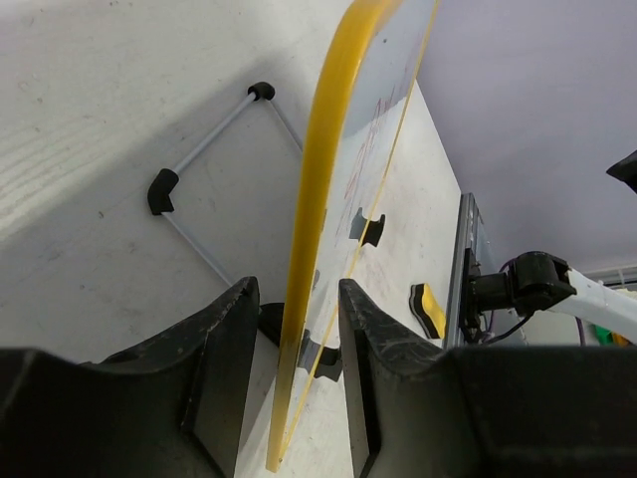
What's farther from the viewpoint: pixel [364, 344] or pixel [505, 303]?
(A) pixel [364, 344]
(B) pixel [505, 303]
B
What's farther from the viewpoint: pixel [490, 120] or pixel [183, 118]?
(A) pixel [490, 120]
(B) pixel [183, 118]
A
What's farther from the viewpoint: pixel [548, 103] or pixel [81, 250]?
(A) pixel [548, 103]
(B) pixel [81, 250]
A
What distance is there between pixel [137, 98] and pixel [490, 120]?
(A) 388.8cm
(B) 223.8cm
(C) 128.9cm
(D) 74.2cm
D
